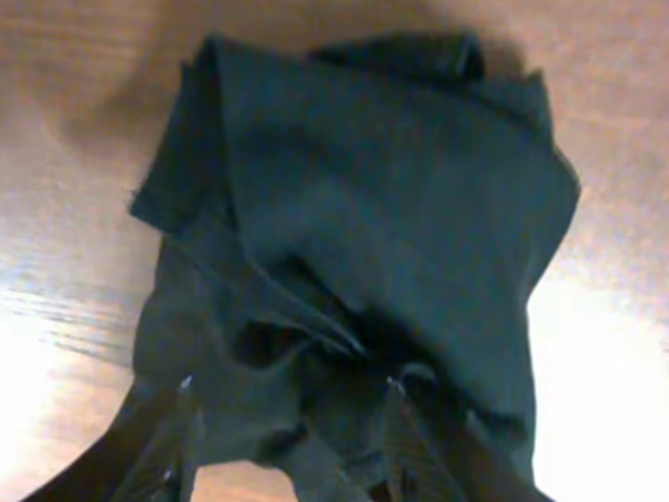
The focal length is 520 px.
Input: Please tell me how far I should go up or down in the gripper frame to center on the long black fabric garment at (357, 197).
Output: 20 mm down
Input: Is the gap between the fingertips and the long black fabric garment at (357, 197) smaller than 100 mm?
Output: no
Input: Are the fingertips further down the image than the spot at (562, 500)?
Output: no
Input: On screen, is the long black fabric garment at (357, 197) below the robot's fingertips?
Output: no
